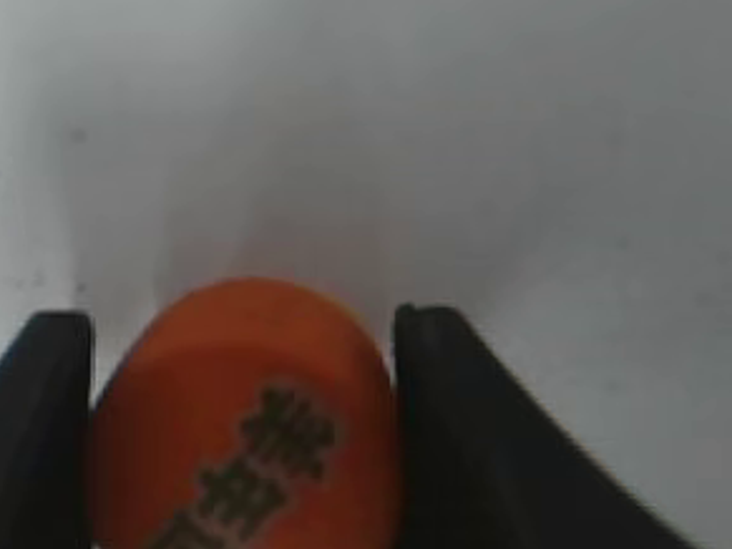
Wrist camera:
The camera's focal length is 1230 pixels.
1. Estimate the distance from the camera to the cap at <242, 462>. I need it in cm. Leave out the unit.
10.5
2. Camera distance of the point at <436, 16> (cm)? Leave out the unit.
12.0
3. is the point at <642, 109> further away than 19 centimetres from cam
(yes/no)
No.
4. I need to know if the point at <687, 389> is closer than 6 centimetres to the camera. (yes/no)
No.
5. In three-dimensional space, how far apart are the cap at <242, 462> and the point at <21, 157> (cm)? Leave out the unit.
4.2
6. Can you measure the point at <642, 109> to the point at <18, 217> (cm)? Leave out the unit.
6.4
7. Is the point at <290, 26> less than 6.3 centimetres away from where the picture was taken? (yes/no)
No.
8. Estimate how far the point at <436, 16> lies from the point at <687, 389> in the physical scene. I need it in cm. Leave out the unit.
4.6
